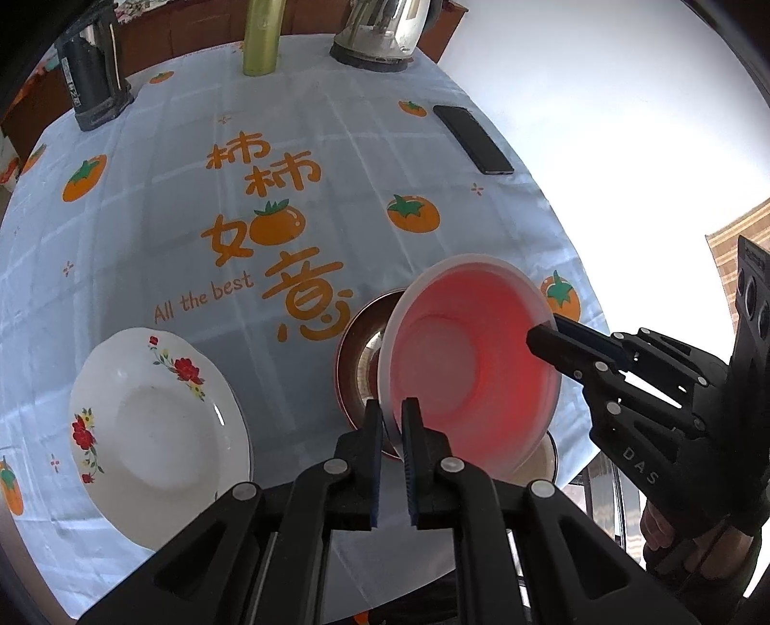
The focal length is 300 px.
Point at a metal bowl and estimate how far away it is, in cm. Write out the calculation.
Position in the image: (361, 356)
Edge pixels: (347, 417), (375, 299)
Size in pixels = √((375 − 347)² + (417 − 299)²) = 121 px
Physical size ≈ 8.3 cm
Distance from the camera = focal length × physical size ÷ size in pixels = 300 × 8.3 ÷ 121 = 20.6 cm
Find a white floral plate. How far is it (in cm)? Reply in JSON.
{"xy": [154, 433], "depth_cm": 17.3}
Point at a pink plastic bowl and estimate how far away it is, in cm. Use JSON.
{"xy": [469, 366], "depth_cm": 18.8}
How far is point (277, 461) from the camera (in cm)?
21.3
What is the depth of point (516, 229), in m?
0.355
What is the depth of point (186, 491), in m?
0.172
